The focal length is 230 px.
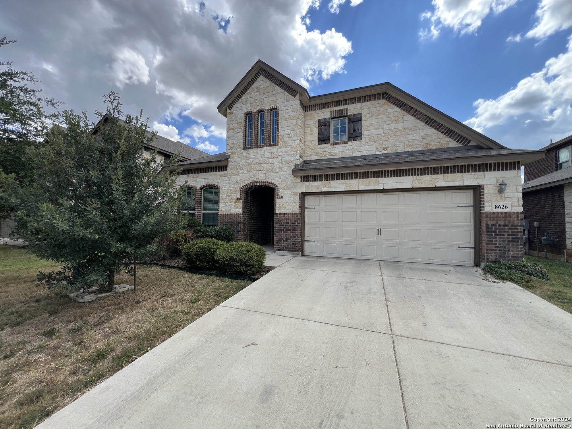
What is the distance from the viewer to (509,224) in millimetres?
6613

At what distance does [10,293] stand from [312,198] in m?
8.28

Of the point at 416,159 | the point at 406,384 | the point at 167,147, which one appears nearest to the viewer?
the point at 406,384

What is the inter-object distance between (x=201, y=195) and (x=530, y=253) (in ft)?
51.8

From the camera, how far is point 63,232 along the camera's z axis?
342 cm

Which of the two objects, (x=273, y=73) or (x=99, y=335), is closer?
(x=99, y=335)

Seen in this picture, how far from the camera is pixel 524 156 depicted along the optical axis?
6.23m

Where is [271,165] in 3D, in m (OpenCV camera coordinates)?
(-0.58, -2.04, 9.33)

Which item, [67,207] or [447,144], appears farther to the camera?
[447,144]

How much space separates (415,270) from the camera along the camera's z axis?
6.44 metres

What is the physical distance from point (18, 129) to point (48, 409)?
11007mm

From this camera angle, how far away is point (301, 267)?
6.79m

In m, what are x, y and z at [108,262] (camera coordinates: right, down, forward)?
(-3.31, 0.90, 4.21)

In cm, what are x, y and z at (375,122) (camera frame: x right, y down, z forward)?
(351, -358, 880)

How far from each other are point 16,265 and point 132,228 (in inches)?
290

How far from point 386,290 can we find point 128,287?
18.4 feet

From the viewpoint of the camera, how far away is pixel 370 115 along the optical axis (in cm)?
888

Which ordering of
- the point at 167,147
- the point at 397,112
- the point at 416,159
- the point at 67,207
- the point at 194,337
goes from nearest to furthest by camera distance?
the point at 194,337, the point at 67,207, the point at 416,159, the point at 397,112, the point at 167,147

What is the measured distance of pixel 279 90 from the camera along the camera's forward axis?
957 centimetres

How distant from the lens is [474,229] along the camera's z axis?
6.95 meters

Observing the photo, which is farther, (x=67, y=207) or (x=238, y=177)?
(x=238, y=177)

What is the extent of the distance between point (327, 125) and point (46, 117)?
8.37 m

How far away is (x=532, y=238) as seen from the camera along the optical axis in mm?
10633
